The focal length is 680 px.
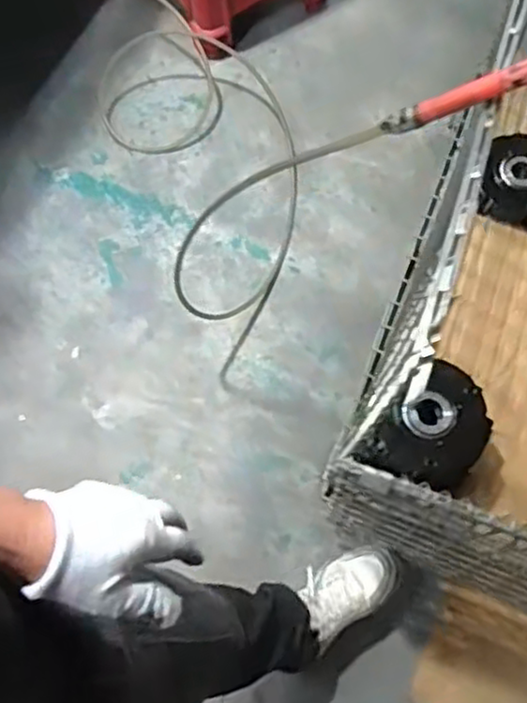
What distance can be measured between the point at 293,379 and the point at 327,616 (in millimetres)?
436

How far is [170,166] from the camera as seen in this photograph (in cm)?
152.8

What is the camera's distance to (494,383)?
1160mm

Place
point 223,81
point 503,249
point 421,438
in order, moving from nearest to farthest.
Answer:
1. point 421,438
2. point 503,249
3. point 223,81

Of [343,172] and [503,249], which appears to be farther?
[343,172]

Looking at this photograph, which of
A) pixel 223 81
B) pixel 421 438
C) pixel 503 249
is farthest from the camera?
pixel 223 81

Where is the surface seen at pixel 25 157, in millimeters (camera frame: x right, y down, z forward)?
(-499, -409, 1418)

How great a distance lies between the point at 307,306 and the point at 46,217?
1.942 feet

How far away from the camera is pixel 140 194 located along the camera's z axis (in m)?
1.487

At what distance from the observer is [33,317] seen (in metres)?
1.404

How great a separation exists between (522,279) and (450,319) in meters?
0.172

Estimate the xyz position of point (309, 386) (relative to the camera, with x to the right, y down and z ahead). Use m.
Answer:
(0.093, 0.066, 1.365)

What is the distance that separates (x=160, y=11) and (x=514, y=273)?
1033 mm

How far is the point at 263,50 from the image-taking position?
5.250 feet

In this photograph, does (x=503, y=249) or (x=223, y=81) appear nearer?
(x=503, y=249)

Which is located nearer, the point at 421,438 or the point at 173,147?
the point at 421,438

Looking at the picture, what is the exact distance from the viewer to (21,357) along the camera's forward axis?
1.392 m

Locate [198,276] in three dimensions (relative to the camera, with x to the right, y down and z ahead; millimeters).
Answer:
(-138, -164, 1453)

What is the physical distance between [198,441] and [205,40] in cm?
90.3

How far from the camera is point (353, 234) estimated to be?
1.445 meters

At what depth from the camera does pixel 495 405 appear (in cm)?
115.5

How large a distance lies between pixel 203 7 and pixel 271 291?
2.194 feet

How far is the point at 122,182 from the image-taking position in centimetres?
153.6
